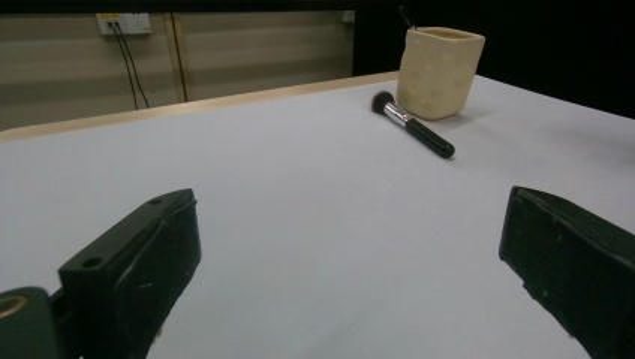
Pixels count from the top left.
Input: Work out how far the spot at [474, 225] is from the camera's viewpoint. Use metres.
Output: 0.272 metres
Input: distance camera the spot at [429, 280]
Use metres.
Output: 0.220 metres
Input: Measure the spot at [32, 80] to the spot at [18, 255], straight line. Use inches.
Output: 50.5 inches
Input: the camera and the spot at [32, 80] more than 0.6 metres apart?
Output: yes
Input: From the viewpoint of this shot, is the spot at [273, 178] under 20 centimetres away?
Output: no
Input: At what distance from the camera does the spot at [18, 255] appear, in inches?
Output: 8.6 inches
